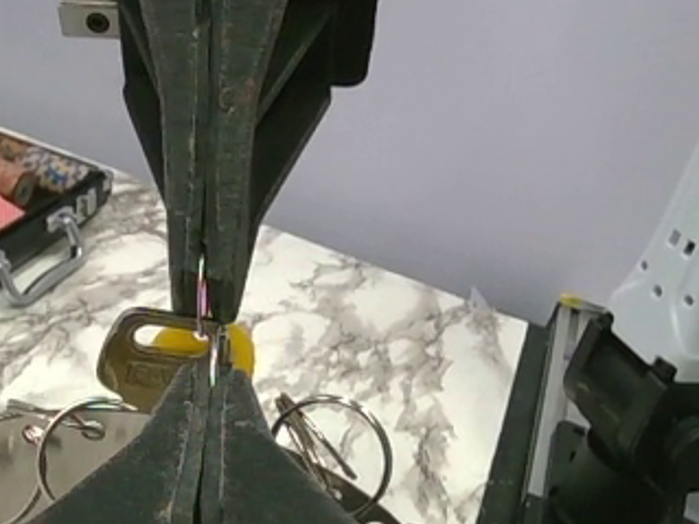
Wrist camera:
<question>What is the distance between the camera and the spot at pixel (x=594, y=413)? Answer in a sentence.</question>
<answer>The spot at pixel (x=594, y=413) lies at roughly 0.516 meters from the camera.</answer>
<question>How much distance separates the camera from the spot at pixel (x=592, y=27)? Answer in a sentence.</question>
<answer>The depth of the spot at pixel (x=592, y=27) is 0.741 meters.</answer>
<question>Which has more distance from the camera: the spot at pixel (x=417, y=253) or the spot at pixel (x=640, y=275)? Answer in a sentence.</question>
<answer>Between the spot at pixel (x=640, y=275) and the spot at pixel (x=417, y=253), the one lying at greater depth is the spot at pixel (x=417, y=253).</answer>
<question>How far is the spot at pixel (x=432, y=303) from me, looking through this camera? Answer in a sentence.</question>
<answer>The distance between the camera and the spot at pixel (x=432, y=303) comes out to 0.785 meters.</answer>
<question>how far is it the spot at pixel (x=594, y=413) to the spot at pixel (x=204, y=88)
Answer in a sentence.</question>
<answer>Between the spot at pixel (x=594, y=413) and the spot at pixel (x=204, y=88), the distance is 0.414 meters.</answer>
<question>Quick check: how far is the spot at pixel (x=356, y=110) from the spot at pixel (x=640, y=275)? Answer in a sentence.</question>
<answer>The direct distance between the spot at pixel (x=356, y=110) and the spot at pixel (x=640, y=275) works out to 0.394 meters.</answer>
